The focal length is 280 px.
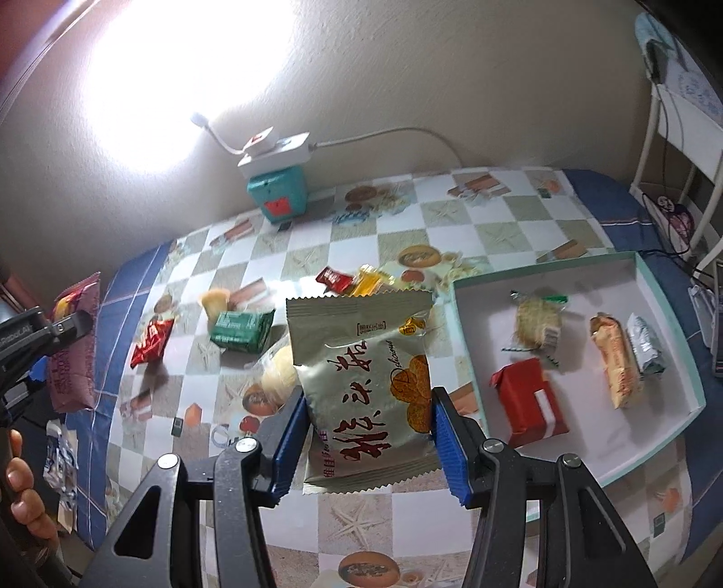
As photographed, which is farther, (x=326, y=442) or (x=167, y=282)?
(x=167, y=282)

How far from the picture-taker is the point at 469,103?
0.321 metres

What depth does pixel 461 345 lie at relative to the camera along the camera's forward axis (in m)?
0.260

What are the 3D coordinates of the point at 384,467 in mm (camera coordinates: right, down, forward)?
(8, 61, 103)

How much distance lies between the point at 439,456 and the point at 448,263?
259mm

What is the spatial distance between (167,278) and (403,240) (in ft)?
1.442

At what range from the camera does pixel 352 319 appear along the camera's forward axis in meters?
0.119

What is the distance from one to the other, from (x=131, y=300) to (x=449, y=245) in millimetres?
618

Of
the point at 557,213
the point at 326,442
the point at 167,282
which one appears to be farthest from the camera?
the point at 167,282

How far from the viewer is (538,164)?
395mm

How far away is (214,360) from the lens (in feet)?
1.017

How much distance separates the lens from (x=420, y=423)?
0.343ft

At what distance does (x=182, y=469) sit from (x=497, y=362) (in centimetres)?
25.4

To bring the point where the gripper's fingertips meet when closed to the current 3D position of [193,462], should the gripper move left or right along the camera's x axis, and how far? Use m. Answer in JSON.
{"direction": "left", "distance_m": 0.057}

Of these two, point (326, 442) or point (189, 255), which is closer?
point (326, 442)

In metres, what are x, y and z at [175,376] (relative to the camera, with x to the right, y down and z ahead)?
(-0.261, 0.079, 0.310)

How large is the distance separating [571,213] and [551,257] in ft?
0.404

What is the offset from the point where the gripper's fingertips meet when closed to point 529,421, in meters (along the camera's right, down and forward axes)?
(0.127, 0.044, 0.050)

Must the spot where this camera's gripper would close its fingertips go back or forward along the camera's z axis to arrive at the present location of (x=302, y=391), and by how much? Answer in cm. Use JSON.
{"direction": "back", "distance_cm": 2.0}

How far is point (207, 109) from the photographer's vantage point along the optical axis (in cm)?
28.6

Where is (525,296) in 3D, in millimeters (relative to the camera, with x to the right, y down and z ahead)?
(172, -24, 264)

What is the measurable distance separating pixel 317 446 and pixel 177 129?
0.532 meters

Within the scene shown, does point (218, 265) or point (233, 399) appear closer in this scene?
point (233, 399)

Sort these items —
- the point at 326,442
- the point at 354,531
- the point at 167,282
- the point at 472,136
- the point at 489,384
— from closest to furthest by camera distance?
the point at 326,442 < the point at 354,531 < the point at 489,384 < the point at 472,136 < the point at 167,282

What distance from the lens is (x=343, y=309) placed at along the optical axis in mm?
119

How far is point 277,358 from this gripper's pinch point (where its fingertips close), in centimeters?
14.7

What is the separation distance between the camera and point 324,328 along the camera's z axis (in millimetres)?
118
